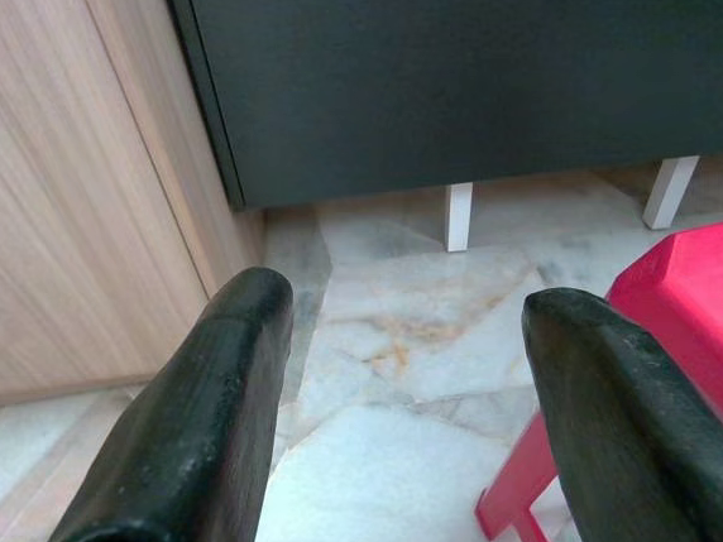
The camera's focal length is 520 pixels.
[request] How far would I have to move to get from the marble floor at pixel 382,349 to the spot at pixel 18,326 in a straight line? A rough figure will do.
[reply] 19 inches
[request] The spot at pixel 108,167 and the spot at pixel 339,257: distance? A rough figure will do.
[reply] 21 inches
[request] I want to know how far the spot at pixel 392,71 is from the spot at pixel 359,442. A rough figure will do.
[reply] 19 inches
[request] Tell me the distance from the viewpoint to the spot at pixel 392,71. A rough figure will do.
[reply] 24 inches
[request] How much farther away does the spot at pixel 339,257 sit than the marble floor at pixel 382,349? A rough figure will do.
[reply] 6 inches
